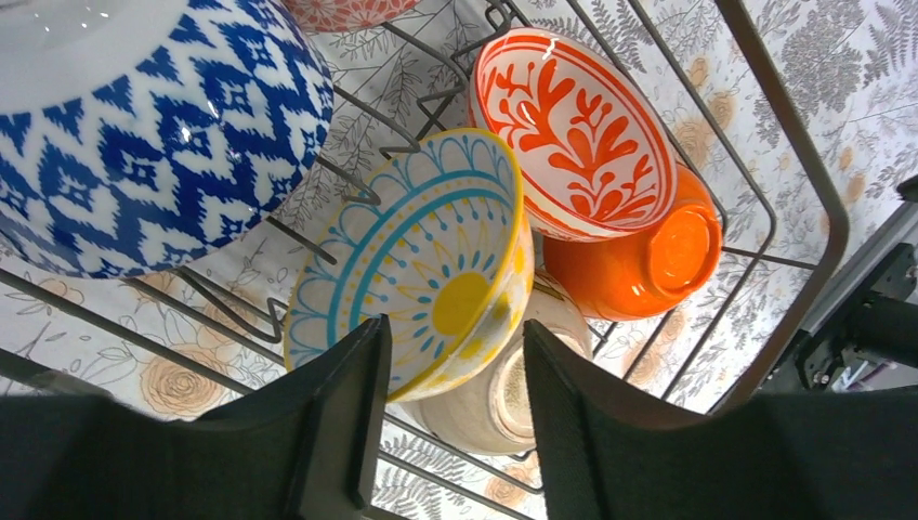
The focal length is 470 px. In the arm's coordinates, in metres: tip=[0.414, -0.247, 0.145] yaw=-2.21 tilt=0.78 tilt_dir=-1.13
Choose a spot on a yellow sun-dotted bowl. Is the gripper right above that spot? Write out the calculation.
Yellow sun-dotted bowl: at (431, 249)
Going straight down, the gripper lands at: (454, 323)
Gap right in the picture ≈ 0.014 m (measured in the arm's xy plane; from this camera angle, the point appears left of the landing spot)
Gap up in the picture ≈ 0.014 m
Picture right, in the arm's axes = (cos(yaw), sin(yaw)) = (cos(-2.21), sin(-2.21)) = (-0.597, -0.803)
Picture up, in the arm's axes = (-sin(yaw), cos(yaw)) = (0.803, -0.597)
Move = gap right · picture right + gap up · picture up = 0.014 · (-0.597, -0.803) + 0.014 · (0.803, -0.597) = (0.003, -0.020) m
Goal = tip + move = (0.414, -0.247) + (0.003, -0.020) = (0.417, -0.267) m
Distance to move = √(0.003² + (-0.020)²) = 0.02022 m
Lined up (within 0.02 m)? 0.02022 ≥ 0.02, so no
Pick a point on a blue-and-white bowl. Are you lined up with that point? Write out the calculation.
Blue-and-white bowl: at (167, 94)
Going straight down, the gripper lands at: (454, 323)
Gap right in the picture ≈ -0.074 m
Gap up in the picture ≈ 0.067 m
Picture right, in the arm's axes = (cos(yaw), sin(yaw)) = (cos(-2.21), sin(-2.21)) = (-0.597, -0.803)
Picture up, in the arm's axes = (-sin(yaw), cos(yaw)) = (0.803, -0.597)
Move = gap right · picture right + gap up · picture up = -0.074 · (-0.597, -0.803) + 0.067 · (0.803, -0.597) = (0.098, 0.019) m
Goal = tip + move = (0.414, -0.247) + (0.098, 0.019) = (0.512, -0.228) m
Distance to move = √(0.098² + 0.019²) = 0.100 m
Lined up (within 0.02 m)? 0.100 ≥ 0.02, so no
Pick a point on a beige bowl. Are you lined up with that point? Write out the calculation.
Beige bowl: at (476, 416)
Going straight down, the gripper lands at: (454, 323)
Gap right in the picture ≈ 0.033 m
Gap up in the picture ≈ -0.065 m
Picture right, in the arm's axes = (cos(yaw), sin(yaw)) = (cos(-2.21), sin(-2.21)) = (-0.597, -0.803)
Picture up, in the arm's axes = (-sin(yaw), cos(yaw)) = (0.803, -0.597)
Move = gap right · picture right + gap up · picture up = 0.033 · (-0.597, -0.803) + (-0.065) · (0.803, -0.597) = (-0.072, 0.012) m
Goal = tip + move = (0.414, -0.247) + (-0.072, 0.012) = (0.342, -0.235) m
Distance to move = √((-0.072)² + 0.012²) = 0.073 m
Lined up (within 0.02 m)? 0.073 ≥ 0.02, so no
